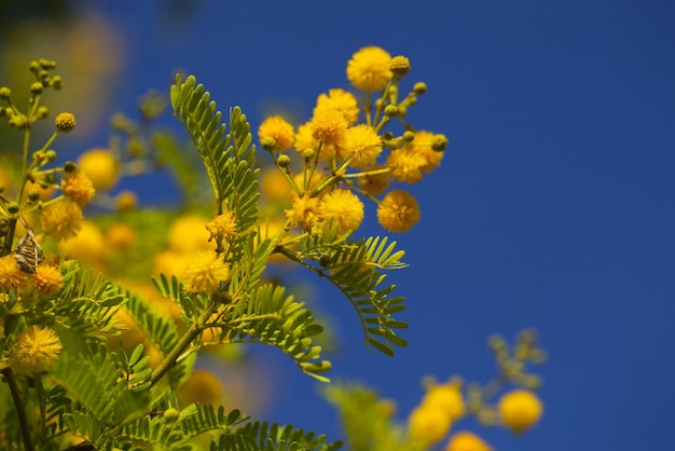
(1) Ranking the yellow pollen ball at (x=370, y=68) and the yellow flower at (x=35, y=350) by distance from the camera, which comes out farther?
Solution: It would be the yellow pollen ball.
(2) please estimate depth for the stem at (x=180, y=346)
A rough figure will do.
Solution: Roughly 0.26 meters.
(3) Give me the range from the camera to point (x=27, y=383). A rough figure will do.
Solution: I'd say 0.27 meters.
(4) Tell me how far into the scene point (x=231, y=180) sits, measured from the camera. A rough figure will do.
Solution: Looks like 0.27 meters.
(5) How far does the camera sit from point (x=253, y=314)? A rough figure will do.
Solution: 0.26 meters or so.
(6) Are the camera and point (x=51, y=271) separated by more than 0.2 meters?
Solution: Yes
(7) Give an estimate of the distance between the stem at (x=180, y=346) and the yellow flower at (x=35, y=350). A rough figure will do.
Solution: ~0.03 meters
